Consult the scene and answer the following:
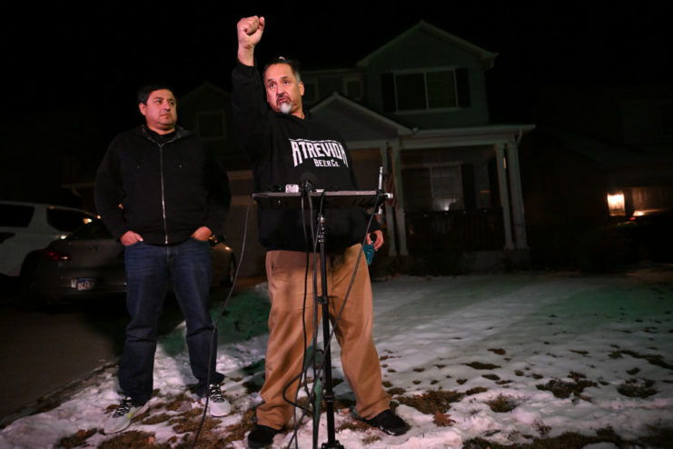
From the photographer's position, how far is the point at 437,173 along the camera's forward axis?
12867 millimetres

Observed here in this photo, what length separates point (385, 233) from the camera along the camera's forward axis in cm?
1077

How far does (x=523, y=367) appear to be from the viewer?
294 centimetres

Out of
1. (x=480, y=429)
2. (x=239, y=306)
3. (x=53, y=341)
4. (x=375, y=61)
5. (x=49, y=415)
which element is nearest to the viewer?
(x=480, y=429)

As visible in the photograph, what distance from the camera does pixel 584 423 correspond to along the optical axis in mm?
2037

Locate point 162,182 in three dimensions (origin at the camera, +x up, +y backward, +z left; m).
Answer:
(0.28, -2.54, 1.14)

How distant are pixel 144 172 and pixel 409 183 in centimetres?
1101

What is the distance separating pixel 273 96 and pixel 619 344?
3565mm

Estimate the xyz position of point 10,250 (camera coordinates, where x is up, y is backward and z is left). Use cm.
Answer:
(-45, -677, 569)

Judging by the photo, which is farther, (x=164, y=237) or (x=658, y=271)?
(x=658, y=271)

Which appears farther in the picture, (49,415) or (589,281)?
(589,281)

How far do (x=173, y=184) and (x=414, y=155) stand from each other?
11.0 meters

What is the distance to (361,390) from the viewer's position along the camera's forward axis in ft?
6.84

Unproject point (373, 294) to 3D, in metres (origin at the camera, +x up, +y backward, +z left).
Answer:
(-1.23, -6.88, -0.66)

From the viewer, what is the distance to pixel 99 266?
5.51m

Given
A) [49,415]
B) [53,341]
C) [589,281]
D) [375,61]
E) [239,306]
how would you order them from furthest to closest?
[375,61] → [589,281] → [239,306] → [53,341] → [49,415]

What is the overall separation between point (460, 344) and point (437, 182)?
974 cm

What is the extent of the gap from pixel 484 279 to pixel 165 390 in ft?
22.5

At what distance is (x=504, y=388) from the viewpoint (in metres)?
2.53

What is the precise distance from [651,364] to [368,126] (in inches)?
339

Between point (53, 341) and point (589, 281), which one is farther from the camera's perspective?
point (589, 281)

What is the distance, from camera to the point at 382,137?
10.4m

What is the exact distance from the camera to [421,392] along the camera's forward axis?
101 inches
